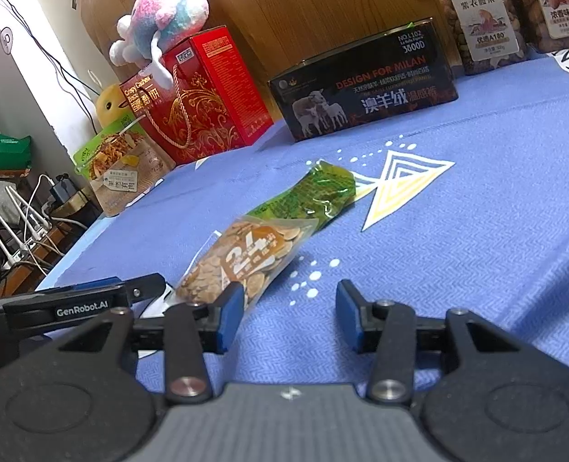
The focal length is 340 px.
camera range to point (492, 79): 277 millimeters
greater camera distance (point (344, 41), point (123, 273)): Point (344, 41)
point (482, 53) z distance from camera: 304 millimeters
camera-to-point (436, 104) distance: 298 millimeters
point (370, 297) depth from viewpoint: 156 millimeters
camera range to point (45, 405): 44 millimeters
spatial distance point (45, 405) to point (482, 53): 442 millimeters
